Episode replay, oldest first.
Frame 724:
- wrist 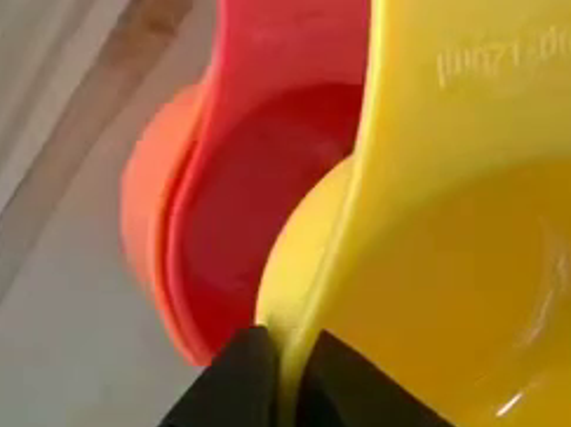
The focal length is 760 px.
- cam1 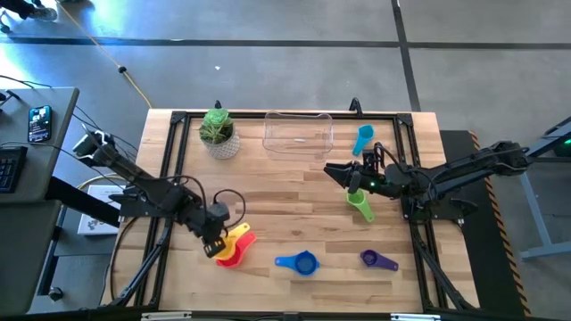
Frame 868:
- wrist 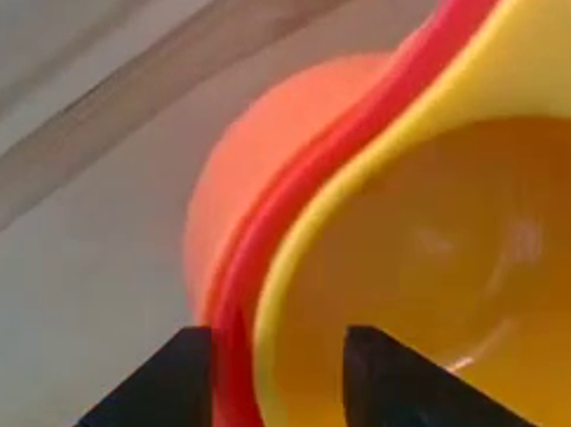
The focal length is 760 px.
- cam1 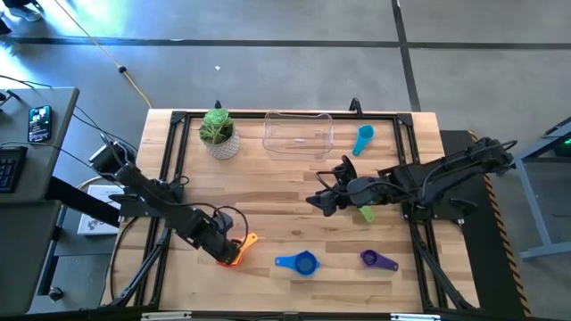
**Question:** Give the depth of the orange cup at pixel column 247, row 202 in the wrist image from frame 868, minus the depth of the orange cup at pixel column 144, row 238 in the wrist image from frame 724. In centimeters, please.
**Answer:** -6.7

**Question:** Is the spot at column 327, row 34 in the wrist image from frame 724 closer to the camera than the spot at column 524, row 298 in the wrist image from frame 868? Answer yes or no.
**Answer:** no

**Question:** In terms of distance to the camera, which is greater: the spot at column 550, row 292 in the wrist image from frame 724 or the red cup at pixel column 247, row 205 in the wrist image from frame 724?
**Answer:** red cup at pixel column 247, row 205 in the wrist image from frame 724

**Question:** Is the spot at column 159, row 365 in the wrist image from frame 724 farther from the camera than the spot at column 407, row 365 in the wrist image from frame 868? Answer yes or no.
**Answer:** yes

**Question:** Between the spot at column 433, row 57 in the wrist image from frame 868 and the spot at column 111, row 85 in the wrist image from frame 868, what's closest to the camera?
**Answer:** spot at column 433, row 57 in the wrist image from frame 868

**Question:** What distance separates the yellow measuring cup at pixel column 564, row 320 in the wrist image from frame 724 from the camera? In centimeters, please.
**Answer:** 12.2

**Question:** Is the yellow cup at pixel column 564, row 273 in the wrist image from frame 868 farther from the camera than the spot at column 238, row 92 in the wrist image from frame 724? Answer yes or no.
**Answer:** no

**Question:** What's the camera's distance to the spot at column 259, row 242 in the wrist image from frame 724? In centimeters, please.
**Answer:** 17.3

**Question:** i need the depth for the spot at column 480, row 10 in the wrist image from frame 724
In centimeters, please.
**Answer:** 8.5

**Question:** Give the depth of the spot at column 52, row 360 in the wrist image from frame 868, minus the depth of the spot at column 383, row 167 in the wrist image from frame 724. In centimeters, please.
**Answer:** 7.6

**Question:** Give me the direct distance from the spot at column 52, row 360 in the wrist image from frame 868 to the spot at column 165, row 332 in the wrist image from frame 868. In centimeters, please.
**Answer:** 2.6

